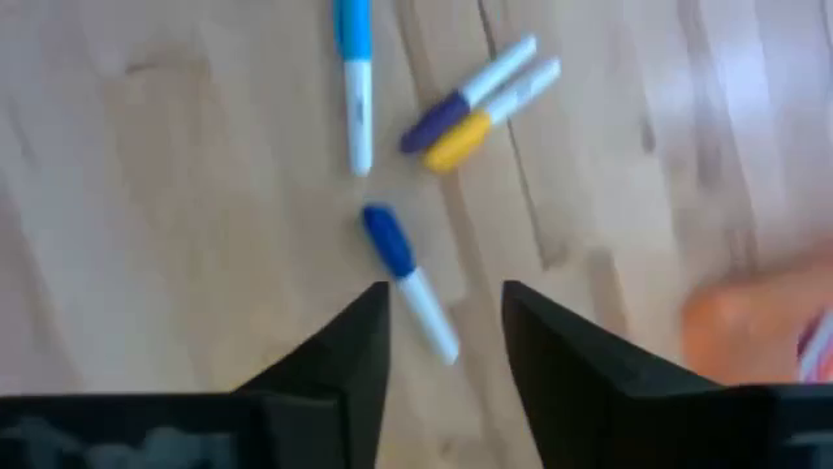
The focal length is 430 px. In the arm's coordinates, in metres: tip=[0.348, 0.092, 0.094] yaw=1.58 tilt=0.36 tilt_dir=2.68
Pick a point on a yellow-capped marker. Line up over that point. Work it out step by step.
Yellow-capped marker: at (456, 145)
Spot straight below the gripper: (401, 265)
Gap right in the picture ≈ 0.027 m
Gap up in the picture ≈ 0.058 m
Picture right, in the arm's axes = (cos(yaw), sin(yaw)) = (cos(1.58), sin(1.58)) = (-0.009, 1.000)
Picture up, in the arm's axes = (-sin(yaw), cos(yaw)) = (-1.000, -0.009)
Move = gap right * picture right + gap up * picture up = 0.027 * (-0.009, 1.000) + 0.058 * (-1.000, -0.009) = (-0.058, 0.026) m
Target = tip + move = (0.348, 0.092) + (-0.058, 0.026) = (0.290, 0.118) m
Length of the move = sqrt((-0.058)^2 + 0.026^2) = 0.064 m
Lined up before moving (within 0.02 m)? 0.064 >= 0.02, so no
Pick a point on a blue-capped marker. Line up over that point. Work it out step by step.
Blue-capped marker: at (383, 228)
Spot straight below the gripper: (401, 265)
Gap right in the picture ≈ -0.009 m
Gap up in the picture ≈ 0.018 m
Picture right, in the arm's axes = (cos(yaw), sin(yaw)) = (cos(1.58), sin(1.58)) = (-0.009, 1.000)
Picture up, in the arm's axes = (-sin(yaw), cos(yaw)) = (-1.000, -0.009)
Move = gap right * picture right + gap up * picture up = -0.009 * (-0.009, 1.000) + 0.018 * (-1.000, -0.009) = (-0.018, -0.009) m
Target = tip + move = (0.348, 0.092) + (-0.018, -0.009) = (0.330, 0.083) m
Length of the move = sqrt((-0.018)^2 + (-0.009)^2) = 0.02012 m
Lined up before moving (within 0.02 m)? 0.02012 >= 0.02, so no
